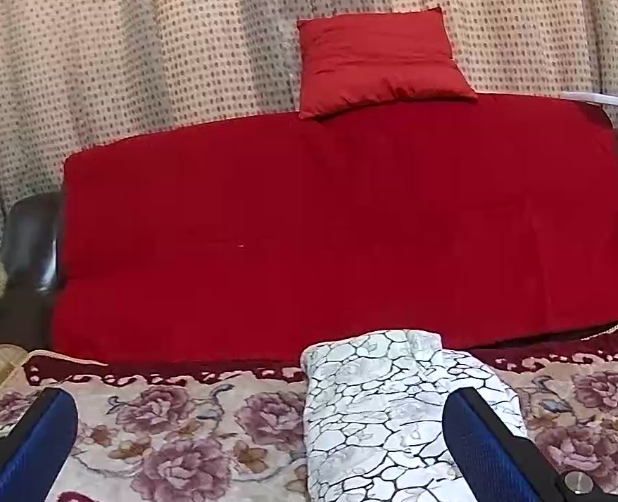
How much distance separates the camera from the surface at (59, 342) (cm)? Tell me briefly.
Somewhere near 86.9 centimetres.
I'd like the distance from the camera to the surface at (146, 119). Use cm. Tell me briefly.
116.8 centimetres from the camera.
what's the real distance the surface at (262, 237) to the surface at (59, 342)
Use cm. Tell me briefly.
Approximately 53.9 centimetres.
